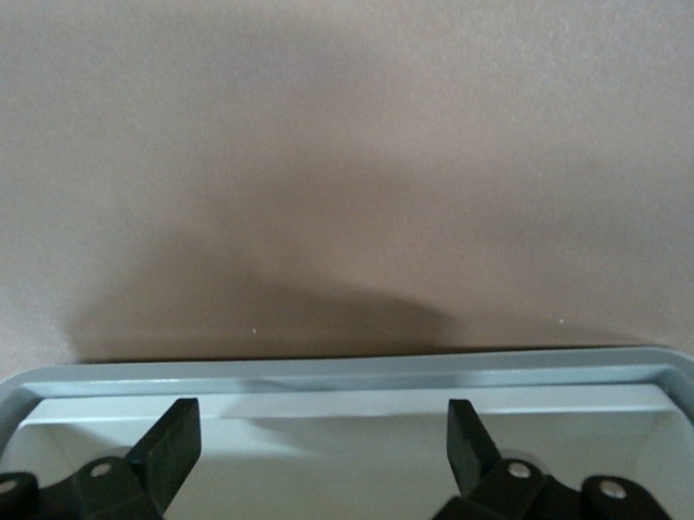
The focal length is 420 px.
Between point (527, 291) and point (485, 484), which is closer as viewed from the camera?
point (485, 484)

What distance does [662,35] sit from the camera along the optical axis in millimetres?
118

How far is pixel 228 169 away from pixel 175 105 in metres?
0.026

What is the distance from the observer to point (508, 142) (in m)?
0.135

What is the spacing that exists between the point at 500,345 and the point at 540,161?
75 mm

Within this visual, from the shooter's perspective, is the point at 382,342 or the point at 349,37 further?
the point at 382,342

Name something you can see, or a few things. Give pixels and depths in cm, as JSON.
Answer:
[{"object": "shallow white plastic tray drawer", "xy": [325, 374], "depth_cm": 16.5}]

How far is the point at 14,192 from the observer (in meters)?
0.153

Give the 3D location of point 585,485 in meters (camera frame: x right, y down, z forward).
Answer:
(0.056, 0.053, 0.100)

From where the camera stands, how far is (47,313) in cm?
17.9

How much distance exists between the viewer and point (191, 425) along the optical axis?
0.143 meters

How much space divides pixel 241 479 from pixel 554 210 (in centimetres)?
17.1

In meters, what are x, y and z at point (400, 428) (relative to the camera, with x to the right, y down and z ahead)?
(0.019, 0.063, 0.162)

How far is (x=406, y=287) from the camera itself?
16.2cm

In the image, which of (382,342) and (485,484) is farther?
(382,342)

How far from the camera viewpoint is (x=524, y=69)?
125mm

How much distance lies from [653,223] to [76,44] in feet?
0.649

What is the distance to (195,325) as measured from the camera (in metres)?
0.177
